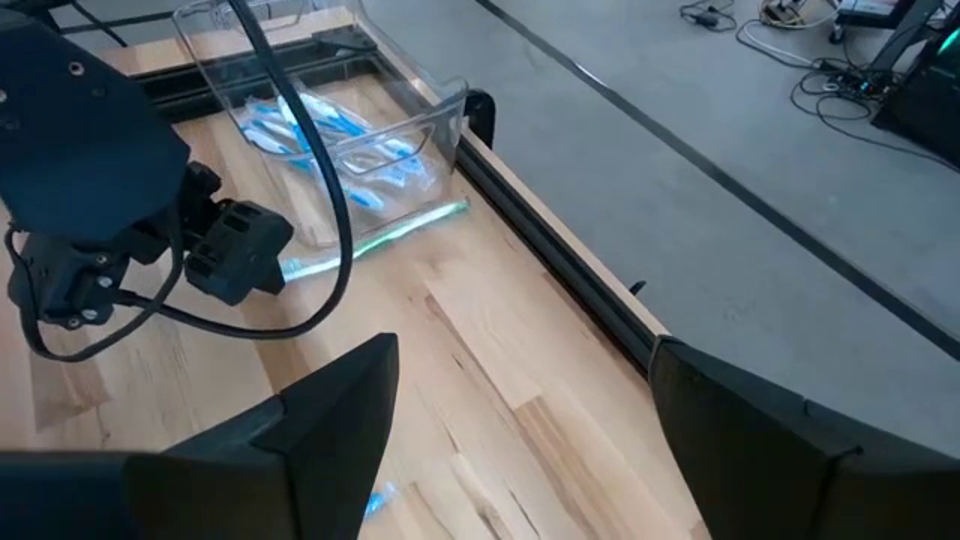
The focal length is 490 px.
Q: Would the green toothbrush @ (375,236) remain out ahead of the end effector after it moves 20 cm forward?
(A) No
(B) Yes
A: (B)
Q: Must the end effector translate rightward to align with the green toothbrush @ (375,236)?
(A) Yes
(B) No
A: (B)
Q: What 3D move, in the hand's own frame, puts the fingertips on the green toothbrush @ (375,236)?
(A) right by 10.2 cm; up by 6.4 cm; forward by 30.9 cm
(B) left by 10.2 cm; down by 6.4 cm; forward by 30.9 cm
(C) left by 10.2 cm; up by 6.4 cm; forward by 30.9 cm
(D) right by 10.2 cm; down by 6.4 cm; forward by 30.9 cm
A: (B)
